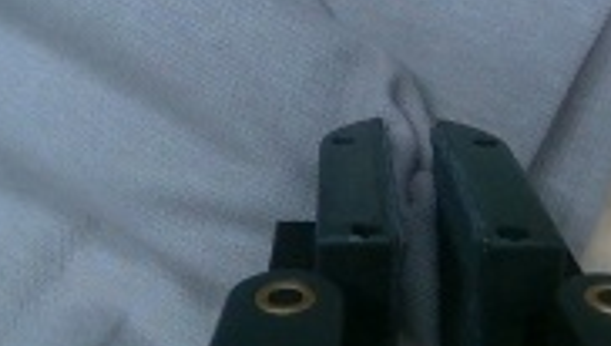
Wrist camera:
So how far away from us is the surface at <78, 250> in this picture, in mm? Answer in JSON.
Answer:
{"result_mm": 101}
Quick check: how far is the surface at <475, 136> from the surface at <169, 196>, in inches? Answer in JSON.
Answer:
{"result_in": 1.6}
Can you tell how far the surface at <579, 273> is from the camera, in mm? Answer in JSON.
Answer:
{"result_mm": 75}
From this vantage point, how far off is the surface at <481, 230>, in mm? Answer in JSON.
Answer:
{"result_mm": 75}
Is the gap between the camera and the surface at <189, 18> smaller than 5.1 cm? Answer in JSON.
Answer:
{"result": false}
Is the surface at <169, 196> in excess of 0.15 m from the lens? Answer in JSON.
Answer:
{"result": false}
